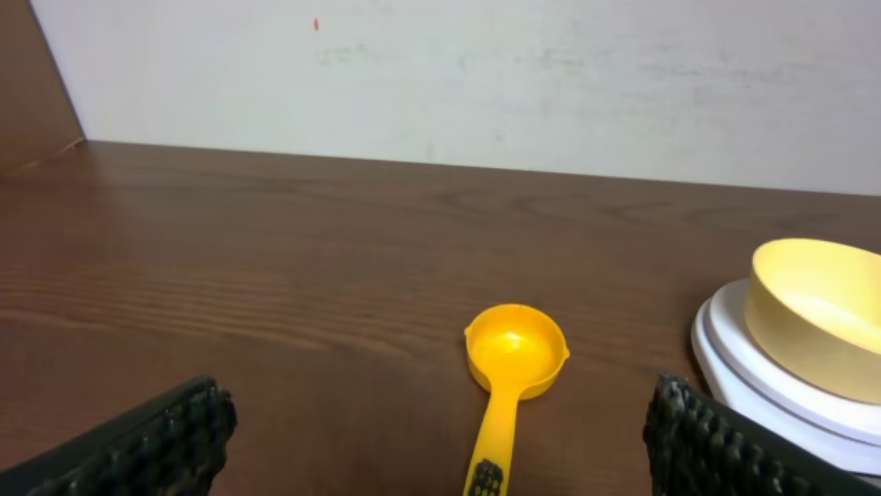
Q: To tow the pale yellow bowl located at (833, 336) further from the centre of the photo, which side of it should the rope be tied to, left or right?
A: right
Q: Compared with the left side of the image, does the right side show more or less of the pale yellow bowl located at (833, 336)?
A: more
